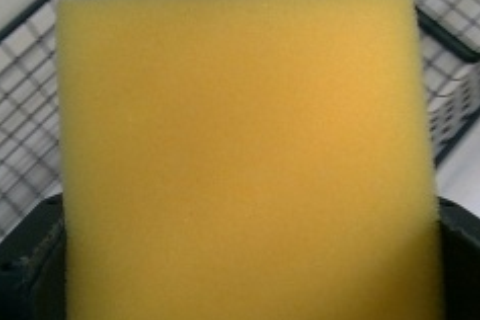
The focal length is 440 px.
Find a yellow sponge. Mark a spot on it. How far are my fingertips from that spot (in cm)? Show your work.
Where the fingertips would meet: at (242, 215), depth ≈ 11.4 cm
Yellow sponge: at (242, 207), depth ≈ 7.2 cm
Ahead = object depth - fingertip depth = 7.2 - 11.4 = -4.2 cm
Right of the fingertips ≈ -0.3 cm
Down from the fingertips ≈ -0.4 cm
Total distance = √(ahead² + right² + down²) = √((-4.2)² + (-0.3)² + (-0.4)²) = 4.2 cm
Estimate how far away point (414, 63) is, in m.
0.074
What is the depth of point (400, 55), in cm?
7.4
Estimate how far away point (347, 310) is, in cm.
7.2
